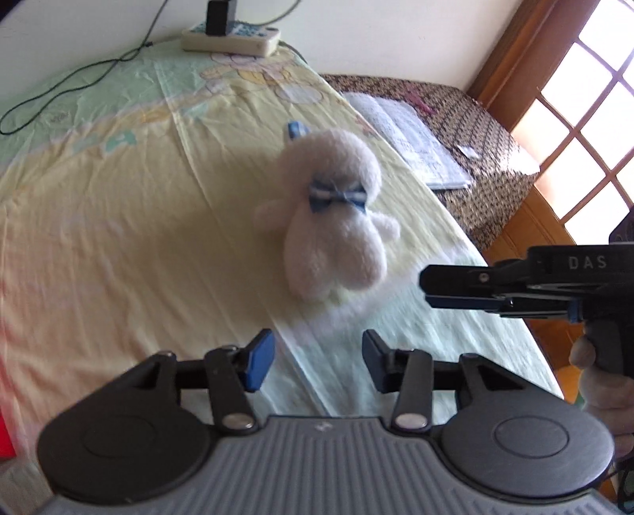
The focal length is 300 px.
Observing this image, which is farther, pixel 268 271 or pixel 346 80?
pixel 346 80

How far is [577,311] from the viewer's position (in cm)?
12.0

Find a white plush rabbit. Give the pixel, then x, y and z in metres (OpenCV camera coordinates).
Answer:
(332, 221), at (0.003, -0.025, 0.177)

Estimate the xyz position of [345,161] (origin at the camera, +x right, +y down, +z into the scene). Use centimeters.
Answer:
(1.1, -6.3, 17.6)

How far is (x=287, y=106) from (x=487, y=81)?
3.460ft

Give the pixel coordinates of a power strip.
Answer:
[231, 37]

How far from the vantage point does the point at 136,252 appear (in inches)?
7.18

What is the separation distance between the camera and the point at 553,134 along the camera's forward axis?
0.851 meters

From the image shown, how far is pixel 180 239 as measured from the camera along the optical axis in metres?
0.199

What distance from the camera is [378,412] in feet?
0.570

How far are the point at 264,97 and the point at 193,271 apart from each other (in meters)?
0.245

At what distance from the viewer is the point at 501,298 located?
0.406 feet

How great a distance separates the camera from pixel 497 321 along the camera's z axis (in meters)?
0.240

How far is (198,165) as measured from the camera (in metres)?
0.237

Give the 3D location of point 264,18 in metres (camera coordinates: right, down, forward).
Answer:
(-0.126, -0.498, 0.438)

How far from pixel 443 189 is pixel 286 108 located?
345mm

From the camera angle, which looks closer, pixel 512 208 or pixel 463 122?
pixel 463 122

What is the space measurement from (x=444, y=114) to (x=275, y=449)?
0.900m

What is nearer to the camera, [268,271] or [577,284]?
[577,284]
